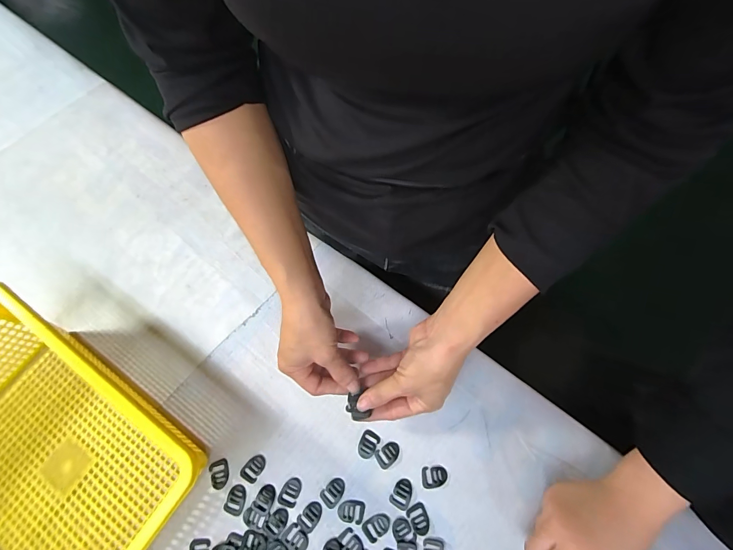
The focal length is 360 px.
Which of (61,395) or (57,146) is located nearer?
(61,395)

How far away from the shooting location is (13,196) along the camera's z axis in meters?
0.51

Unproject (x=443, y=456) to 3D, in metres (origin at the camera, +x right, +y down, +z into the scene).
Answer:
(0.081, 0.193, 0.378)

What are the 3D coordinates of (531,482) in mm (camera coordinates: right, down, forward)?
(171, 215, 369)

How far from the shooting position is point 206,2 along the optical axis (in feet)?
0.72

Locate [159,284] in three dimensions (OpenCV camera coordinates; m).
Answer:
(-0.266, 0.013, 0.459)

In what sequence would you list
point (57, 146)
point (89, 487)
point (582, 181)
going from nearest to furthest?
point (582, 181), point (89, 487), point (57, 146)

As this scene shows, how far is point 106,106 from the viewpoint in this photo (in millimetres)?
570

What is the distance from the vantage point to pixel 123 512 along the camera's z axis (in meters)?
0.37

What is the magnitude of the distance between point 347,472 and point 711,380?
0.34 meters

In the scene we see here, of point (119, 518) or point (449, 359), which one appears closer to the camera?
point (449, 359)

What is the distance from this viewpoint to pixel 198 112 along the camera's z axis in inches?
11.11

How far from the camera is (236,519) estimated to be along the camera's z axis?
36.4 centimetres

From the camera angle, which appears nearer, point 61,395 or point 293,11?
point 293,11

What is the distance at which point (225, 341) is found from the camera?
427mm

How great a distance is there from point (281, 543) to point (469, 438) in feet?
0.71

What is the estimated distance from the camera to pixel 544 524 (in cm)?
31.6

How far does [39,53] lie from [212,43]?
63.7 cm

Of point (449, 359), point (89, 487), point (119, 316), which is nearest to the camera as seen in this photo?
point (449, 359)

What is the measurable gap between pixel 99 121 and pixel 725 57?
718 mm

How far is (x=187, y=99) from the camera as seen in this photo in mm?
276

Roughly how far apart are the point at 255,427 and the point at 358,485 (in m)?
0.13

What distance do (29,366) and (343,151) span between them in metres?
0.46
